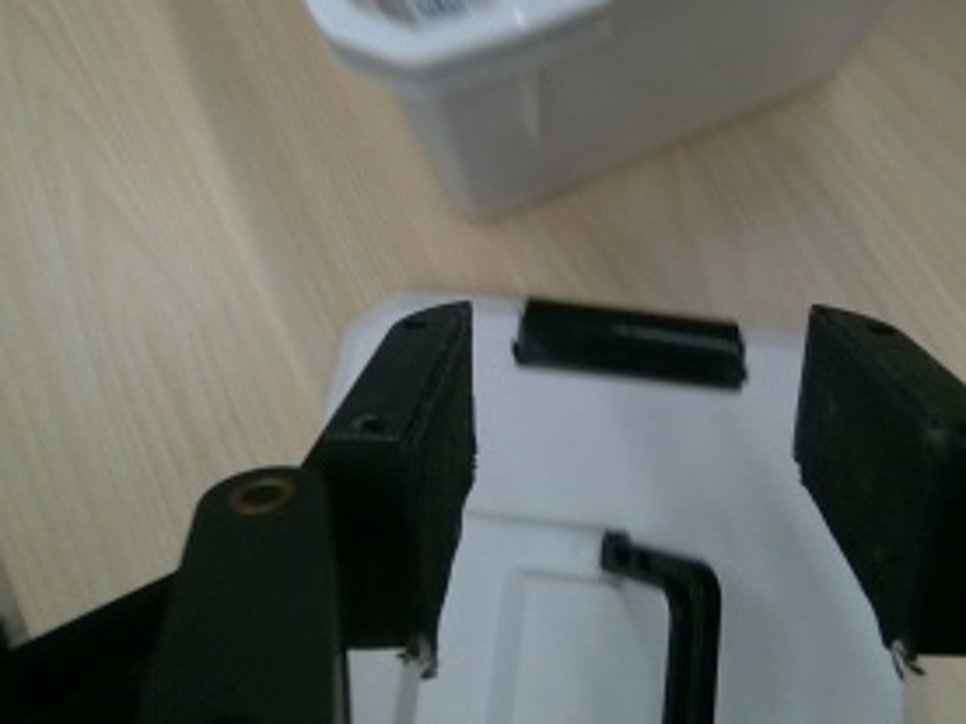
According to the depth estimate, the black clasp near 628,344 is 23.1cm from the camera.
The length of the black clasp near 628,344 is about 6.8cm.
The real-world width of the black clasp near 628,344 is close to 1.9cm.
